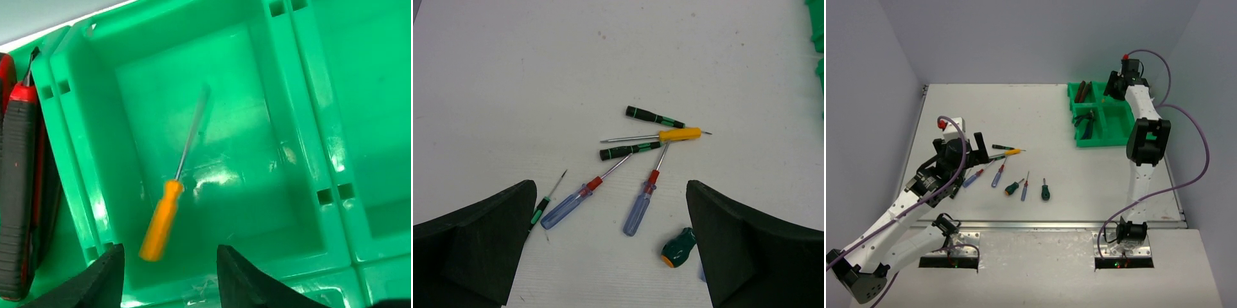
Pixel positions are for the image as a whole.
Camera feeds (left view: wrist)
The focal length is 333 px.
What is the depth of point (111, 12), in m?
0.203
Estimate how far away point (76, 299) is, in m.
0.085
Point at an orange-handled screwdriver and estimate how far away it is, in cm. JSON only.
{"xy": [160, 221], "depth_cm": 22.0}
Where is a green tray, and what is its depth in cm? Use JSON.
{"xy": [81, 165], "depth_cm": 17.5}
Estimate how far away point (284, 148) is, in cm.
20.1
